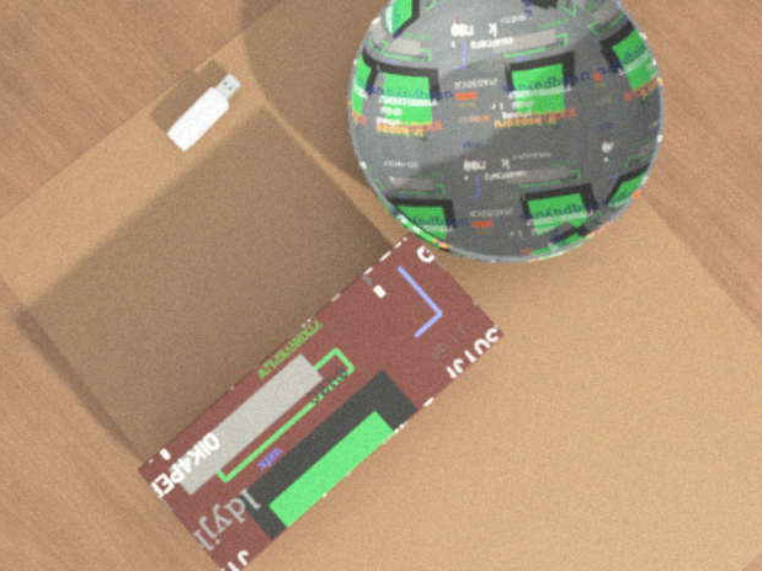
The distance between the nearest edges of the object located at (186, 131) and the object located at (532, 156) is 2.5 inches.
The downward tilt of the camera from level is 82°.
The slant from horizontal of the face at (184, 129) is 2°.
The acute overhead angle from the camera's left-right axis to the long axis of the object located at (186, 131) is 47°.
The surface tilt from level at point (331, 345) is 0°.
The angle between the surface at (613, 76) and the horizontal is 50°.
